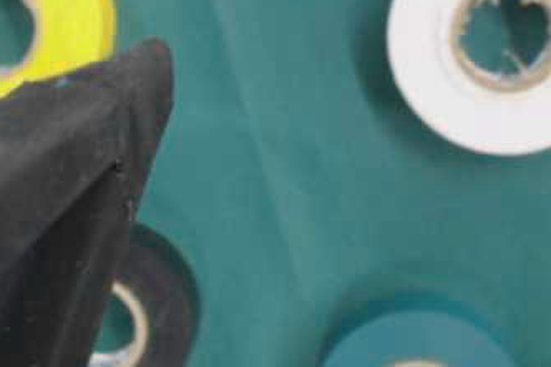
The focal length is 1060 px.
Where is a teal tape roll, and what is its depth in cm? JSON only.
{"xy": [414, 337], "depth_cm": 34.5}
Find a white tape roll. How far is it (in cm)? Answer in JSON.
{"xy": [485, 110], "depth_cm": 33.7}
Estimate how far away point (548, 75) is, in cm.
33.7
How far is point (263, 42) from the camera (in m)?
0.356
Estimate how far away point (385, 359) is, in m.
0.346
